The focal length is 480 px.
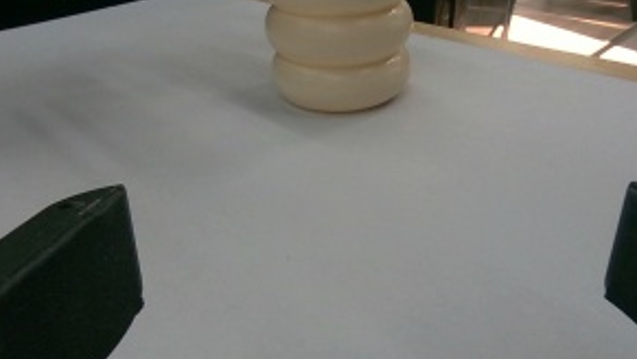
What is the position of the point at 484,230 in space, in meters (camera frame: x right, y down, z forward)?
(0.079, 0.024, 0.221)

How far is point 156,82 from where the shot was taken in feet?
1.334

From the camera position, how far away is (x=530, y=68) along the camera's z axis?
0.391 meters

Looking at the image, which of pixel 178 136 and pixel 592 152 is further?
pixel 178 136

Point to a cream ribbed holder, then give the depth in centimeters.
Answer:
(340,31), 30.2 centimeters

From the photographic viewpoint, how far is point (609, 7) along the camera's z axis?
3.140 metres

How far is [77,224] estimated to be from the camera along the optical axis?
0.244ft

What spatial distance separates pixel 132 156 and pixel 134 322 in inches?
5.60

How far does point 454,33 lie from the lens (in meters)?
0.533

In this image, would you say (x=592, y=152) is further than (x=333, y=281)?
Yes

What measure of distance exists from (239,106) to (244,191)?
116mm

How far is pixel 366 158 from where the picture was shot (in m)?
0.283

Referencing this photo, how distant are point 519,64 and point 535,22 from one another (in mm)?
2925

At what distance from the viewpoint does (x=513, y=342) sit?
16.7cm

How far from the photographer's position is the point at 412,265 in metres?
0.204

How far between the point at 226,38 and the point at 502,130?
1.030 ft

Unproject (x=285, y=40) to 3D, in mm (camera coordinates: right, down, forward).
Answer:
(-21, -91, 320)
